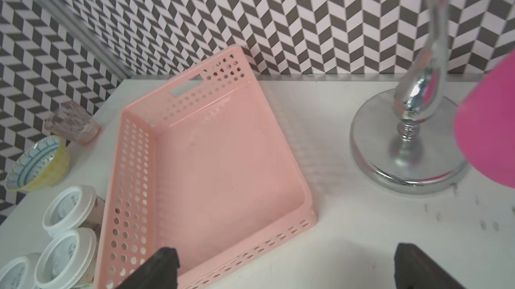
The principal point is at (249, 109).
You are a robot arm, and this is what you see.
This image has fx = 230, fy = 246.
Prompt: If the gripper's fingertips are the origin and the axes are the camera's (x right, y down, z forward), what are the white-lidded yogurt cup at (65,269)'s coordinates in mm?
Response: (-250, 119, 188)

